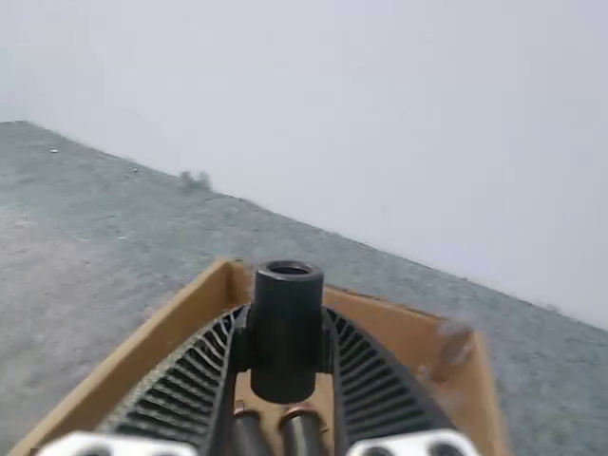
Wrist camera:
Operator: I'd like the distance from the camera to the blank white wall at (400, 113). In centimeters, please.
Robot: About 39.1 centimeters from the camera.
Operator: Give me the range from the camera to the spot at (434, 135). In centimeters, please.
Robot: Around 38.7 centimeters.
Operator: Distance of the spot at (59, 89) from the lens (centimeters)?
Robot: Its depth is about 55.1 centimeters.
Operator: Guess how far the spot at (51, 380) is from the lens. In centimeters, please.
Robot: 21.4 centimeters or so.
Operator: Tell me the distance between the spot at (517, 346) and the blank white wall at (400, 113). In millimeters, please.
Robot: It's about 220 millimeters.
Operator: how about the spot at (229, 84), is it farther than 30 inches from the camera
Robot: nope
